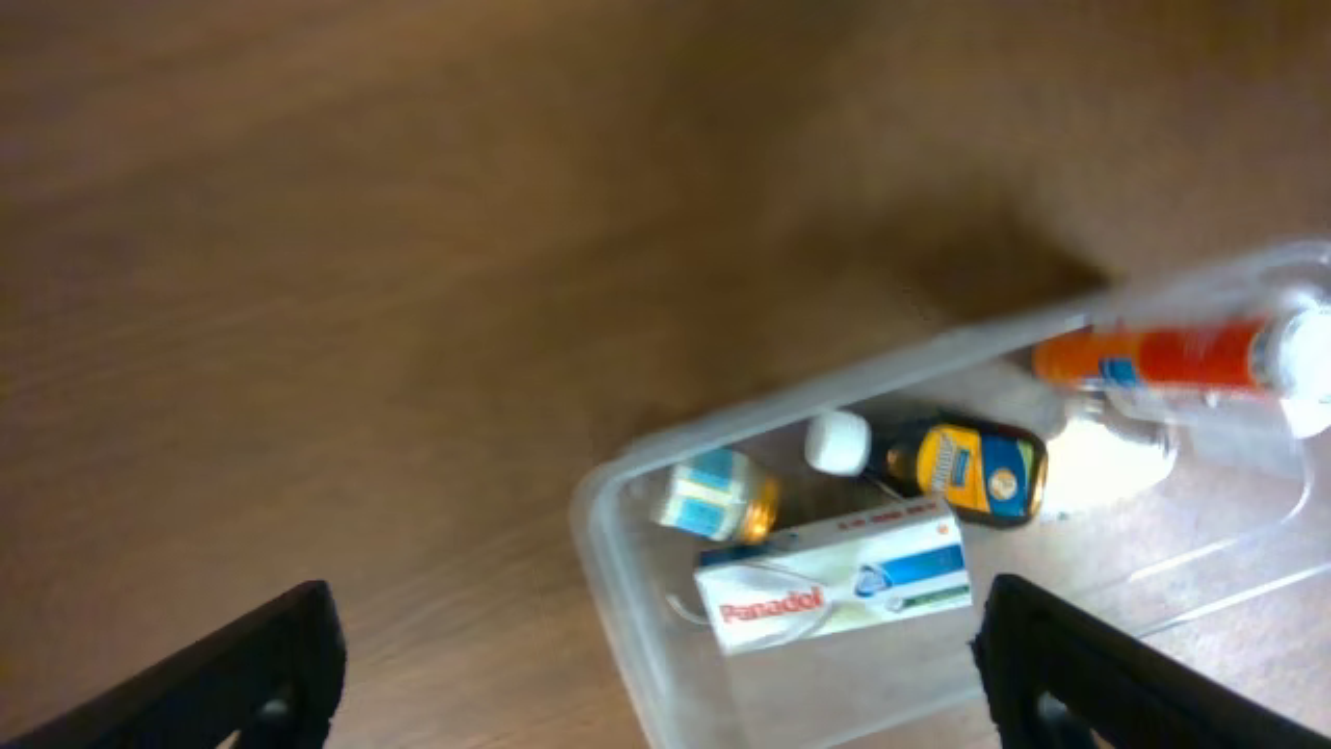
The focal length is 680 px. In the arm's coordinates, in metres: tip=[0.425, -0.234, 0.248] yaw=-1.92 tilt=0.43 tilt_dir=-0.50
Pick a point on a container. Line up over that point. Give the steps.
Container: pixel (1180, 529)
Spot straight below the gripper: (633, 427)
Error right in the image: about 0.306 m
Error up in the image: about -0.059 m
Image right, in the arm's axes = (cos(yaw), sin(yaw)) = (cos(-1.92), sin(-1.92)) = (-0.342, -0.940)
Image up, in the arm's axes = (-sin(yaw), cos(yaw)) = (0.940, -0.342)
Move = error right * image right + error up * image up = 0.306 * (-0.342, -0.940) + (-0.059) * (0.940, -0.342) = (-0.160, -0.267) m
New position = tip + move = (0.425, -0.234) + (-0.160, -0.267) = (0.265, -0.501) m
Distance to move = sqrt((-0.160)^2 + (-0.267)^2) = 0.311 m
Lined up to begin with (within 0.02 m)? 0.311 >= 0.02, so no
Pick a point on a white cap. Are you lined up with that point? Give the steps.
White cap: pixel (839, 429)
Spot straight below the gripper: (633, 427)
Error right in the image: about 0.098 m
Error up in the image: about 0.002 m
Image right, in the arm's axes = (cos(yaw), sin(yaw)) = (cos(-1.92), sin(-1.92)) = (-0.342, -0.940)
Image up, in the arm's axes = (-sin(yaw), cos(yaw)) = (0.940, -0.342)
Move = error right * image right + error up * image up = 0.098 * (-0.342, -0.940) + 0.002 * (0.940, -0.342) = (-0.032, -0.093) m
New position = tip + move = (0.425, -0.234) + (-0.032, -0.093) = (0.393, -0.327) m
Distance to move = sqrt((-0.032)^2 + (-0.093)^2) = 0.098 m
Lined up (within 0.02 m)? 0.098 >= 0.02, so no
